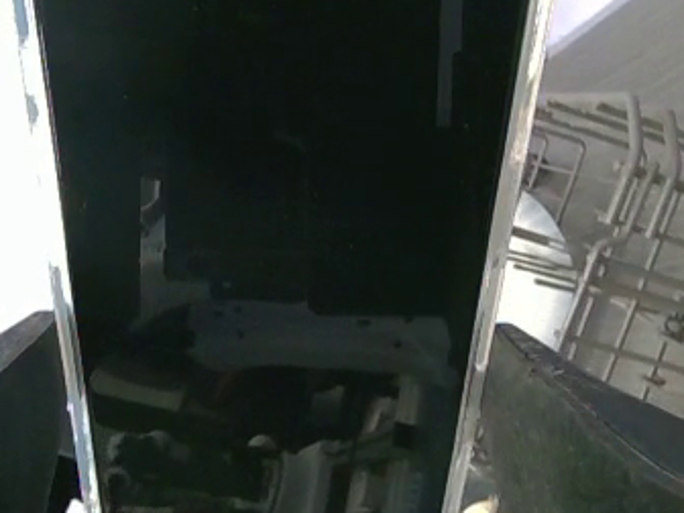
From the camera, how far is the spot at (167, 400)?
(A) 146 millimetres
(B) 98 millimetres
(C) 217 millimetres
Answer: A
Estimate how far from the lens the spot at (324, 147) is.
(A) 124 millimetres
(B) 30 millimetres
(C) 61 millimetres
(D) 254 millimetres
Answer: A
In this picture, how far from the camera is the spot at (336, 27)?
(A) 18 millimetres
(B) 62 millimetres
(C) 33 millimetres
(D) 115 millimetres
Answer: D
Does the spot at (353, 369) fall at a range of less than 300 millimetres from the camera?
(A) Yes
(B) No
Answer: A
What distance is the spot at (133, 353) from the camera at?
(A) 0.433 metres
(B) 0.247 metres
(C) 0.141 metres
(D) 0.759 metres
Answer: C
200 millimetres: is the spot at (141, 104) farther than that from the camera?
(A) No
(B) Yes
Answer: A
